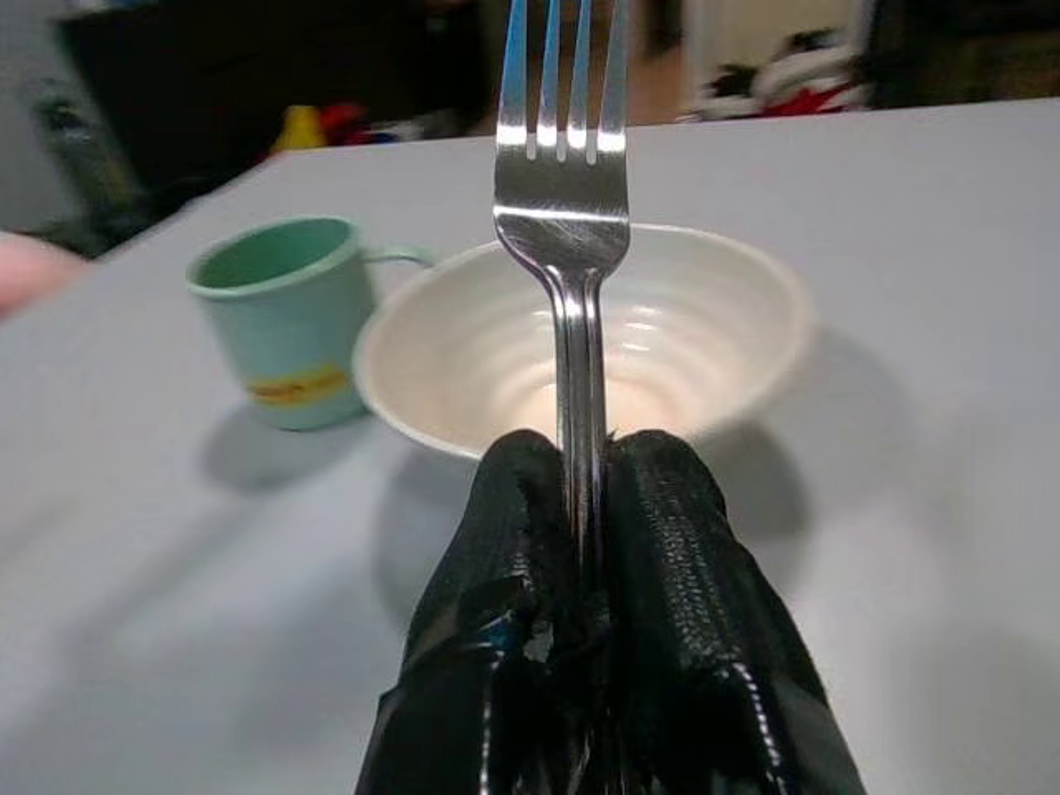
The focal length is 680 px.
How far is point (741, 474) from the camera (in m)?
0.255
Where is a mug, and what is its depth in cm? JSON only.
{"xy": [285, 290], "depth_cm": 27.2}
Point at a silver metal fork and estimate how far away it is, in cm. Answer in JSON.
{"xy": [560, 206], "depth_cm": 11.9}
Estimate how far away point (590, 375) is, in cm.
10.3
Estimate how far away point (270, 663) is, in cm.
22.2
